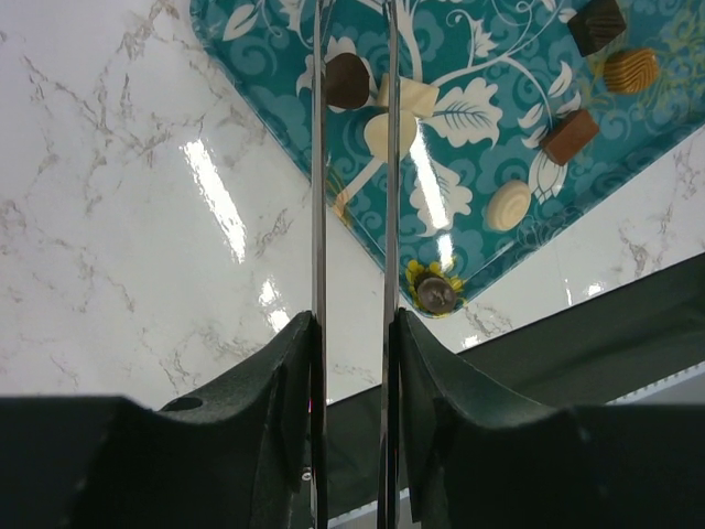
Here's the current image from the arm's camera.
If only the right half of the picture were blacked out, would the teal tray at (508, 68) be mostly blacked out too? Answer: yes
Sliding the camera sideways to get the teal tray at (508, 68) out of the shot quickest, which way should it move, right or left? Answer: left
